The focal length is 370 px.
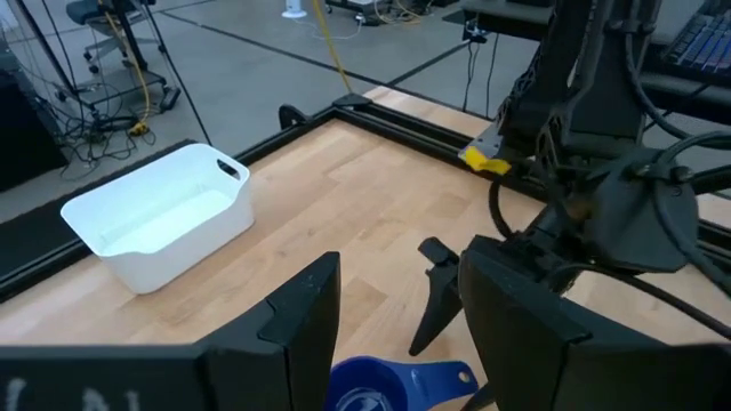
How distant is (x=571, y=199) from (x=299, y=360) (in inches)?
10.30

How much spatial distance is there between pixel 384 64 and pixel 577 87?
309.5cm

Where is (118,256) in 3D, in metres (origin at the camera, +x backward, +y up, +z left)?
(-0.380, -0.049, 0.260)

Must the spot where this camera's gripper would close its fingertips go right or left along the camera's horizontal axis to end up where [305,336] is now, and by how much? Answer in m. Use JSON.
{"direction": "left", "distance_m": 0.022}

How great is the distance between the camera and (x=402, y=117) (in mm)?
724

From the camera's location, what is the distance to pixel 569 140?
0.984 ft

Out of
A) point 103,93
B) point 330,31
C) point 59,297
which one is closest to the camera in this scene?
point 59,297

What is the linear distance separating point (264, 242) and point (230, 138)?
2.002m

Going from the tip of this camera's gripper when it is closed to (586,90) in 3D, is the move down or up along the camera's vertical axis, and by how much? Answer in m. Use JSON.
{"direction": "up", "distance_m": 0.114}

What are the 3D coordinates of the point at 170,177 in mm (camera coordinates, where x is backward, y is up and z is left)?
(-520, 45, 280)

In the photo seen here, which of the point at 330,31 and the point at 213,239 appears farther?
the point at 330,31

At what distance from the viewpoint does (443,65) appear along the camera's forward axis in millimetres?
3162

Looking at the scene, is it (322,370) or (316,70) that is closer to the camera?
(322,370)

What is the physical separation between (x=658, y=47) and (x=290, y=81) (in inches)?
102.74

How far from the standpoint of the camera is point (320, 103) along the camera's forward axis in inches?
104.58

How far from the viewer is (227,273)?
0.463 meters

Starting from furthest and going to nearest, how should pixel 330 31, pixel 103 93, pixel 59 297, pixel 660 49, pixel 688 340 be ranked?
pixel 330 31
pixel 103 93
pixel 660 49
pixel 59 297
pixel 688 340

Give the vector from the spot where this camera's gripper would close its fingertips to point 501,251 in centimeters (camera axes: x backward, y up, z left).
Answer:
(-16.1, -1.2, -8.8)

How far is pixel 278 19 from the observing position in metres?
4.185

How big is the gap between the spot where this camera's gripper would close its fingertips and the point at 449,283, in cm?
23.8

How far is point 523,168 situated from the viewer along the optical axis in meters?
0.580

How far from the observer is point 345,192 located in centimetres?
58.3

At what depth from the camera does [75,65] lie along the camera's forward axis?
116.78 inches

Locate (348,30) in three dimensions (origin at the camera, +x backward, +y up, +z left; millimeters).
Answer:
(-3877, 1882, 205)

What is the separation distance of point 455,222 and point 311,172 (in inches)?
9.89

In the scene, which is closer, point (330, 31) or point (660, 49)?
point (660, 49)

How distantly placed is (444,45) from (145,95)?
8.583ft
